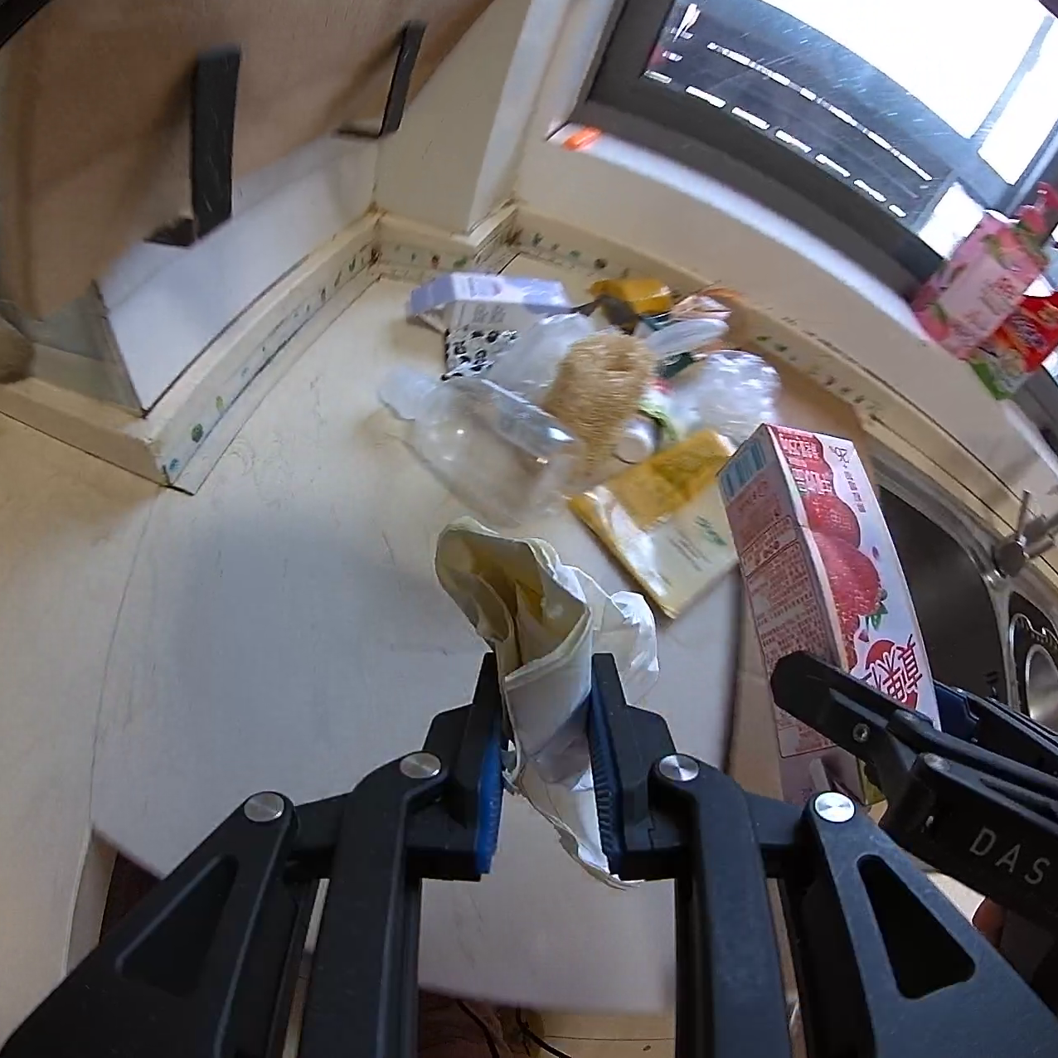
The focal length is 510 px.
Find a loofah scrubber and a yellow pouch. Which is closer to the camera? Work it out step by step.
Loofah scrubber: pixel (600, 387), depth ≈ 24.6 cm
Yellow pouch: pixel (667, 512), depth ≈ 30.8 cm
Depths: 24.6 < 30.8
Closer to the camera: loofah scrubber
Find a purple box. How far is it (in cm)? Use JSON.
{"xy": [484, 300], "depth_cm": 31.6}
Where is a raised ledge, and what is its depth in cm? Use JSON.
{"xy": [211, 371], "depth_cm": 23.0}
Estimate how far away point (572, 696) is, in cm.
9.4
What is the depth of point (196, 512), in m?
0.227
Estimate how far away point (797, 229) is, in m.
0.417
